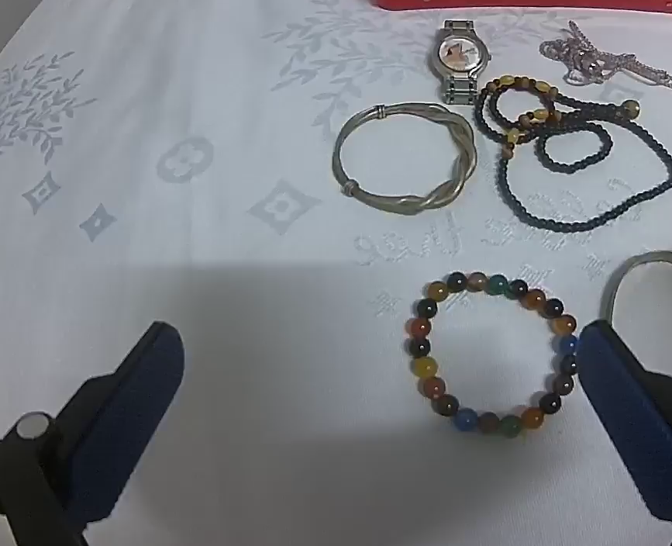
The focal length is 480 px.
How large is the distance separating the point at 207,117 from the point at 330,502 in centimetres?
20.5

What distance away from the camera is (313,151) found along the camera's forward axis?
8.86 inches

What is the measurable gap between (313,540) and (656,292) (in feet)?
0.523

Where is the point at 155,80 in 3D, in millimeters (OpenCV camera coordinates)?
(-122, -121, 279)

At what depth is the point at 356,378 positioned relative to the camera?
0.170m

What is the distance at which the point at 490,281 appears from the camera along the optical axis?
0.578 ft

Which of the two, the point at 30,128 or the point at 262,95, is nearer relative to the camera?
the point at 262,95

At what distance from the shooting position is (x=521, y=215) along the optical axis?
188 mm

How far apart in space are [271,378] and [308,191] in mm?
86

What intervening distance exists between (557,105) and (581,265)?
0.094 metres

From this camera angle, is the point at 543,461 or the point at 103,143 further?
the point at 103,143

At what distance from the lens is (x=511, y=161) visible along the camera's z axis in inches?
7.98

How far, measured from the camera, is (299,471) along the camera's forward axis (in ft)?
0.516

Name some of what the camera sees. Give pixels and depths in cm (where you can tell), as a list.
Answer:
- twisted silver bangle (406,160)
- black bead necklace (580,168)
- silver chain (604,63)
- multicoloured bead bracelet (491,354)
- watch (460,60): 23.0 cm

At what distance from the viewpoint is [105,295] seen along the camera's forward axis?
20.7cm

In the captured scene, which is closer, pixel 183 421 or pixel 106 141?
pixel 183 421

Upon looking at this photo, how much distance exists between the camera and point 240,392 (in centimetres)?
17.5

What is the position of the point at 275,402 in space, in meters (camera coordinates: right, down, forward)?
(-0.023, 0.048, 0.171)
